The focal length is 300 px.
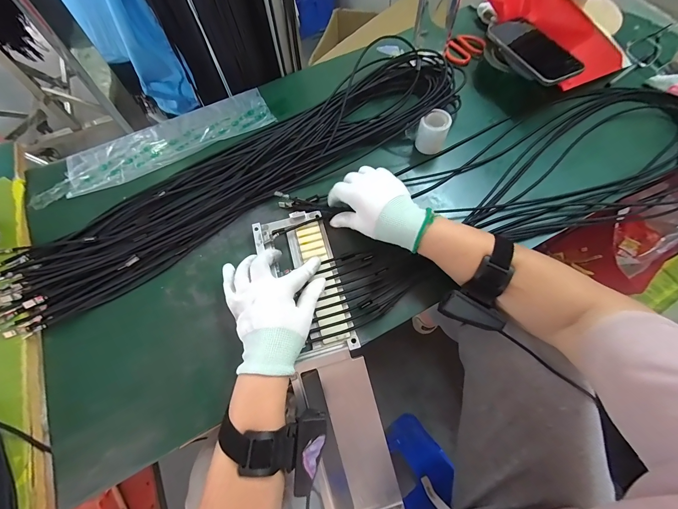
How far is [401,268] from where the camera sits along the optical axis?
38.1cm

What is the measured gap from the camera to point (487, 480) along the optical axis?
1.282 ft

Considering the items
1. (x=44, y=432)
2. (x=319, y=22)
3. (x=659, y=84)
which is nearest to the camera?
(x=44, y=432)

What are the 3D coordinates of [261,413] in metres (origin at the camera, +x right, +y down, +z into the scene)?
(-0.074, 0.153, 0.285)

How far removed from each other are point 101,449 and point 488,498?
467 millimetres

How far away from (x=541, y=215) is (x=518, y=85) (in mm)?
243

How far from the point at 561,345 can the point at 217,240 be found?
44.5 centimetres

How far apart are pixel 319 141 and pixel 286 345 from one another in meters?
0.33

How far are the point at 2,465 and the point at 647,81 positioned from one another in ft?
3.38

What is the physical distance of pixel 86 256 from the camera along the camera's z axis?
0.40 m

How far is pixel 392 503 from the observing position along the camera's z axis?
0.34 meters

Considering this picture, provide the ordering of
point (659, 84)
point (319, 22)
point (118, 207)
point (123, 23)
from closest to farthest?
point (118, 207) < point (659, 84) < point (123, 23) < point (319, 22)

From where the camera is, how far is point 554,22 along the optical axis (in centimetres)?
52.5

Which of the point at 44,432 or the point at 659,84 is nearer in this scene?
the point at 44,432

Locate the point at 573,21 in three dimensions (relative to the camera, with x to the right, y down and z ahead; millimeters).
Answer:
(406, -402, 511)

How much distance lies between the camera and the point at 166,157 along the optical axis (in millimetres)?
490

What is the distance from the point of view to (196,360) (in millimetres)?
365

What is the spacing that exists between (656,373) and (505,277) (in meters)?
0.13

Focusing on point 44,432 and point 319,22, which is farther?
point 319,22

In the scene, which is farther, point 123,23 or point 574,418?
point 123,23

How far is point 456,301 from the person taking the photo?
0.34 metres

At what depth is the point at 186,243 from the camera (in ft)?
1.38

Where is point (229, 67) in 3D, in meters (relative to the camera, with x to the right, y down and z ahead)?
(-0.234, -0.401, 0.633)
